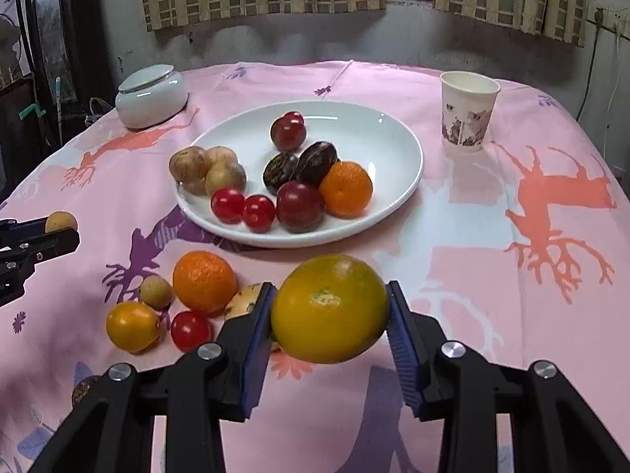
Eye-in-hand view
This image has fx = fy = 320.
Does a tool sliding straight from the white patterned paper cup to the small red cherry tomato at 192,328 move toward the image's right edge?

No.

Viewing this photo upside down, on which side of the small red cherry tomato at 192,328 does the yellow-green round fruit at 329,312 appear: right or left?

Left.

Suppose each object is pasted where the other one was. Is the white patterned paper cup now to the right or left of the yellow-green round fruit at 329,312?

Left.

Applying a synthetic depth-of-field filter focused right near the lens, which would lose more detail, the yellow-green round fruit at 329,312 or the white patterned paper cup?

The white patterned paper cup.

